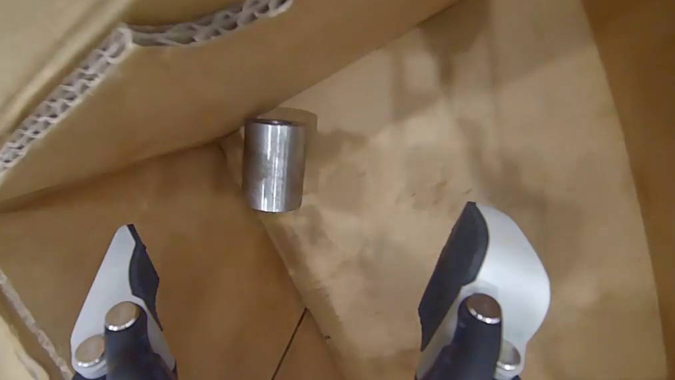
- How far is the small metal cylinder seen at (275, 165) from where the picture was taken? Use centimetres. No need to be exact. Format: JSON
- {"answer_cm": 20}
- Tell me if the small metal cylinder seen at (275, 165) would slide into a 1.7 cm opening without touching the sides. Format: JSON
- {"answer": false}
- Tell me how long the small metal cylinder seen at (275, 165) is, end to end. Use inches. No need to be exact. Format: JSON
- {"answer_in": 2}
